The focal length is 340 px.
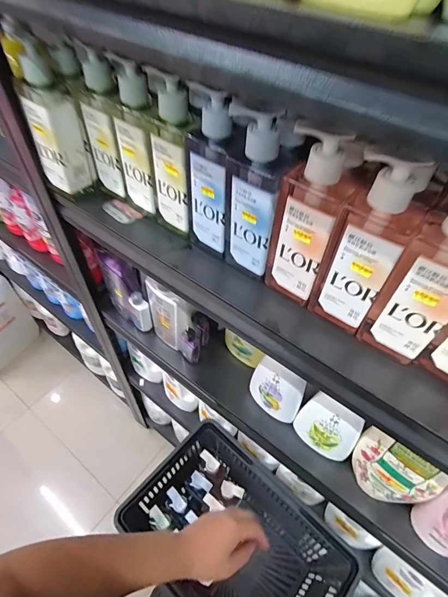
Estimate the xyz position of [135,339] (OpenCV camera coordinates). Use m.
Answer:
(-0.227, 0.106, 0.883)

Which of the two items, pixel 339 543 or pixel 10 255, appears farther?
pixel 10 255

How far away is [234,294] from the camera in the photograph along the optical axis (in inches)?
20.41

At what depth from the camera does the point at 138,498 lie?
2.647ft

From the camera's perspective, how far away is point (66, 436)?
166.1 cm

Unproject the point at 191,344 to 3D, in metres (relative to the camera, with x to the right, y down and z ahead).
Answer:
(-0.068, 0.097, 0.724)

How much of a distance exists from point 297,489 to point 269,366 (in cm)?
42.5

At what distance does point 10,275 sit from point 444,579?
175.9 cm

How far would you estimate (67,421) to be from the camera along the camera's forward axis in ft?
5.521

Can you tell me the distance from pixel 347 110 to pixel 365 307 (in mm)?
227

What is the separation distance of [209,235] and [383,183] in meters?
0.247

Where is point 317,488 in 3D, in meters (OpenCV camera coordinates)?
(0.191, 0.390, 0.702)

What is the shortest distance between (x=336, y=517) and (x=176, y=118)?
918 mm

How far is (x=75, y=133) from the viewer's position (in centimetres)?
53.3

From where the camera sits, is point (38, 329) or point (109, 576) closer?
point (109, 576)

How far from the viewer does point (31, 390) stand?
5.639ft

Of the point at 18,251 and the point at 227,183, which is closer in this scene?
the point at 227,183

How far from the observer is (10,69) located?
0.507 meters

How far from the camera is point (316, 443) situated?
64.1cm

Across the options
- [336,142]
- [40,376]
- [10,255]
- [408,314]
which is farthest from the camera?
[40,376]

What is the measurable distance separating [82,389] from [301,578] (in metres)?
1.328

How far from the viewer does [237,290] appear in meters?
0.522

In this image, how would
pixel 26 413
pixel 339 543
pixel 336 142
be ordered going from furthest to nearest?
pixel 26 413 > pixel 339 543 > pixel 336 142
